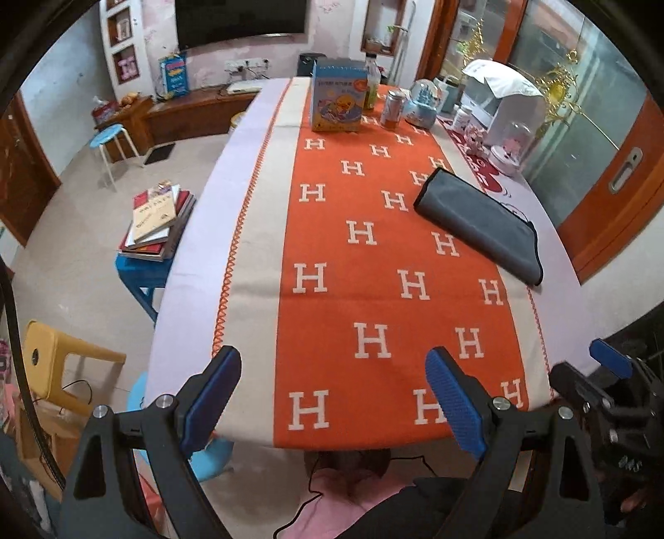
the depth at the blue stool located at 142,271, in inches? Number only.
24.6

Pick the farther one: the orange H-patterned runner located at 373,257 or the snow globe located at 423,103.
snow globe

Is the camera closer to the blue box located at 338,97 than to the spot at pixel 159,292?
Yep.

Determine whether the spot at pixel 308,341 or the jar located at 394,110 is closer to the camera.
spot at pixel 308,341

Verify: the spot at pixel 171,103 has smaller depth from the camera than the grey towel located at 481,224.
Nope.

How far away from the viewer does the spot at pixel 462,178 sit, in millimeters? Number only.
520

